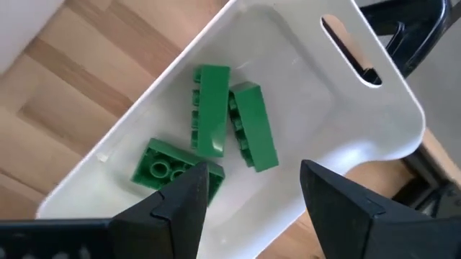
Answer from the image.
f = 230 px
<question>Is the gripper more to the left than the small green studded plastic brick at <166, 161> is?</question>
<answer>no</answer>
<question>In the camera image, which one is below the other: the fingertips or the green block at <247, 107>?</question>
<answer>the fingertips</answer>
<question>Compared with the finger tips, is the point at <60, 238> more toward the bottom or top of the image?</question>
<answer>bottom</answer>
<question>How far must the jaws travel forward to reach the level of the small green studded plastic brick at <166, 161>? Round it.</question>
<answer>7 centimeters</answer>
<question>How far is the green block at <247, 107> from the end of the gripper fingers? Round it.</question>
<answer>7 centimeters</answer>
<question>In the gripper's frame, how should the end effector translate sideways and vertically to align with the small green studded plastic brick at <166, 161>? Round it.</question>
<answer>left 6 centimeters, down 3 centimeters</answer>
